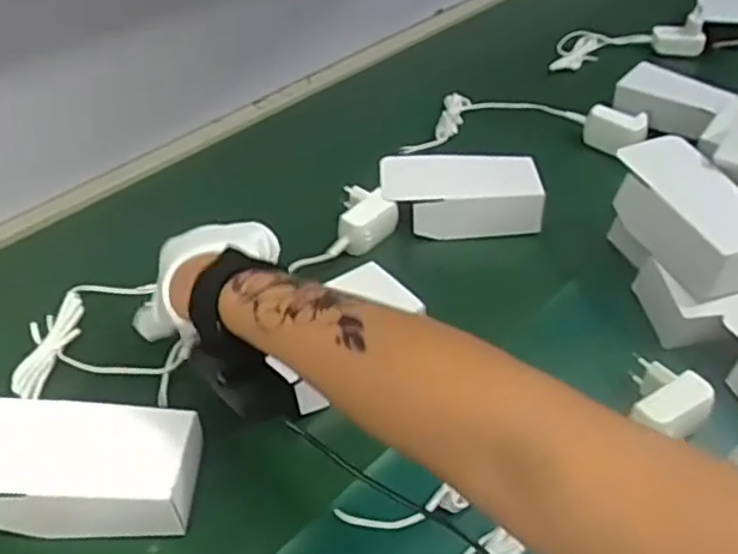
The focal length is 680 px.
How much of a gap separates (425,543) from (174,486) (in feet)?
0.503

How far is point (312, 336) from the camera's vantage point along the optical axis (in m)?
0.339

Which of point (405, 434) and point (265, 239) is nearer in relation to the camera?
point (405, 434)

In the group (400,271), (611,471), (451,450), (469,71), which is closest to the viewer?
(611,471)

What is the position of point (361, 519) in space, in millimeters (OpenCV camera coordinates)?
(-5, 149, 419)

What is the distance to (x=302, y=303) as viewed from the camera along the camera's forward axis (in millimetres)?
350

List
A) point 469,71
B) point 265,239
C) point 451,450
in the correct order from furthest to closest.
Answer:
point 469,71 > point 265,239 > point 451,450

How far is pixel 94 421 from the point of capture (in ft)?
1.452

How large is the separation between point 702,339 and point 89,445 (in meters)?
0.431

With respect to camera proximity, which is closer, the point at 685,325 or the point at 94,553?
the point at 94,553

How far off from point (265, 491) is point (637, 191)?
0.366 meters

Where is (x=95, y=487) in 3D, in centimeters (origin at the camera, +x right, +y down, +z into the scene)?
(-16.4, 12.6, 40.9)

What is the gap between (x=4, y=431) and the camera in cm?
43.3

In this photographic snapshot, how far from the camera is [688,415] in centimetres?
44.0

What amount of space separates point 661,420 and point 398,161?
1.065 feet

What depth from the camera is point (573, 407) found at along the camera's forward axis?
26.4cm

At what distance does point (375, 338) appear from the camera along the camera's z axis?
1.040ft

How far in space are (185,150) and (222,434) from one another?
1.238ft

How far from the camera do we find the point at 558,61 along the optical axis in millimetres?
874

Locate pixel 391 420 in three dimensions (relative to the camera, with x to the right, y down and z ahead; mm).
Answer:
(10, 65, 311)

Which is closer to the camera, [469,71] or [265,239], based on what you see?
[265,239]

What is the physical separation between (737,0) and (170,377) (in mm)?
880

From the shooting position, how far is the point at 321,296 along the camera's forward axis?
353 mm
